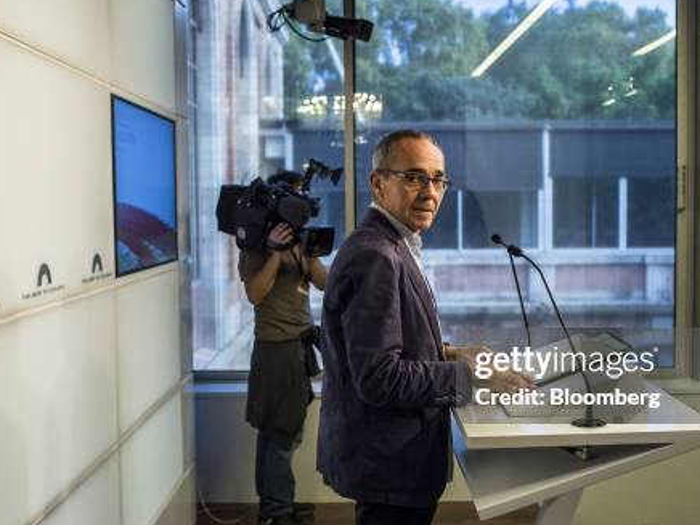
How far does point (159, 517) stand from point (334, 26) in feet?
6.77

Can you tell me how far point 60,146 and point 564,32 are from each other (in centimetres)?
245

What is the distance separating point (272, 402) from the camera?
315cm

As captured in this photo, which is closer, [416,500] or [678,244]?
[416,500]

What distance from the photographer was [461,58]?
3.64 m

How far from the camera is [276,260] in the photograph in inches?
121

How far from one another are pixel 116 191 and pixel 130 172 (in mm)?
162

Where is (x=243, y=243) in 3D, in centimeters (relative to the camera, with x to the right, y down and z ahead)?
(-39, -7, 296)

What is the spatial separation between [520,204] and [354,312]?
2.27m

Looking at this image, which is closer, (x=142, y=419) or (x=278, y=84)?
(x=142, y=419)

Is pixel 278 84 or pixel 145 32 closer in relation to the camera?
pixel 145 32

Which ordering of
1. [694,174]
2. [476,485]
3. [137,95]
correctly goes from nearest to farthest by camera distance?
[476,485], [137,95], [694,174]

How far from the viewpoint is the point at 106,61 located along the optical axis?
7.62 ft

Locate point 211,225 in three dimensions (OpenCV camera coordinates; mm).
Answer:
(-646, -172, 3752)

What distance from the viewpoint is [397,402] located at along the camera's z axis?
5.18ft

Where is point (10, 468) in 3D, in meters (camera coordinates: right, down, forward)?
(-0.72, 0.43, 1.71)

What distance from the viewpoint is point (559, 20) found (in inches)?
141

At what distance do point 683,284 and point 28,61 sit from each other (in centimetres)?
297

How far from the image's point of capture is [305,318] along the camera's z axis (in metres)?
3.20

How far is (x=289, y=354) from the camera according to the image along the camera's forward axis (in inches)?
125

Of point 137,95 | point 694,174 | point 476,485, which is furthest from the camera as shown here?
point 694,174

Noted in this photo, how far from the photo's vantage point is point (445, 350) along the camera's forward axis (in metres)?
1.85

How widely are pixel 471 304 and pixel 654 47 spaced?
1.42m
